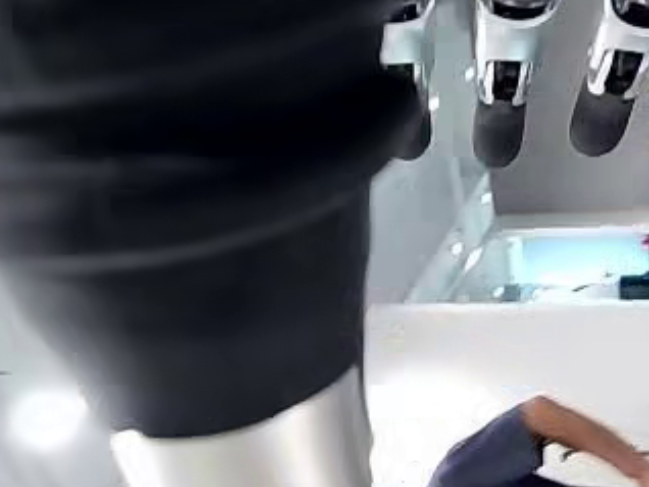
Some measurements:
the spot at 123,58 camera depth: 5.6 cm
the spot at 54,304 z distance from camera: 7.0 cm
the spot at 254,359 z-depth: 8.4 cm
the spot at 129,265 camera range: 6.5 cm
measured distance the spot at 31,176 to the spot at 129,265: 1.2 cm
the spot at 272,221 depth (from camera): 6.6 cm
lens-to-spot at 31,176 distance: 6.4 cm
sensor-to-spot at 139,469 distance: 8.1 cm
